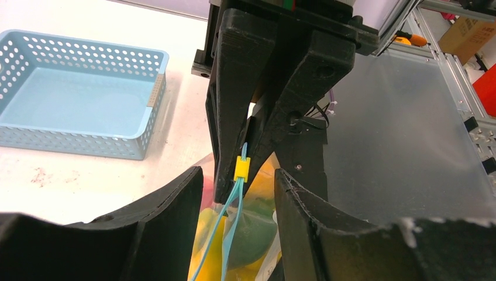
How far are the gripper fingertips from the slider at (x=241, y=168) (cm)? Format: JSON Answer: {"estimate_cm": 0.5}
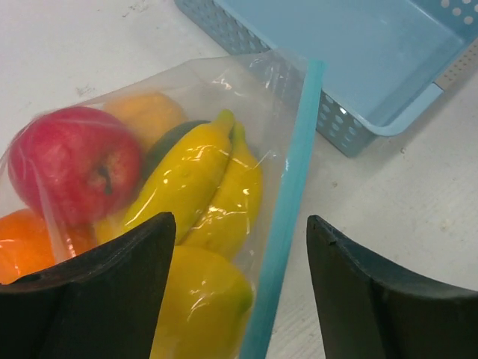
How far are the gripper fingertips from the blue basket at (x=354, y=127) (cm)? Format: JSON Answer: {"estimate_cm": 15.6}
